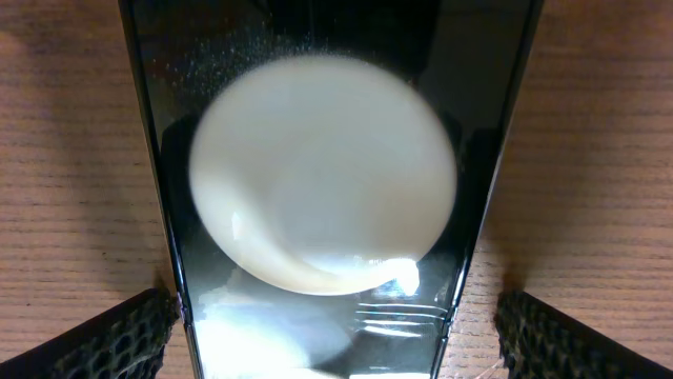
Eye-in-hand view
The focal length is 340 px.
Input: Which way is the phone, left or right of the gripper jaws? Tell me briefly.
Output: Left, as far as I can tell.
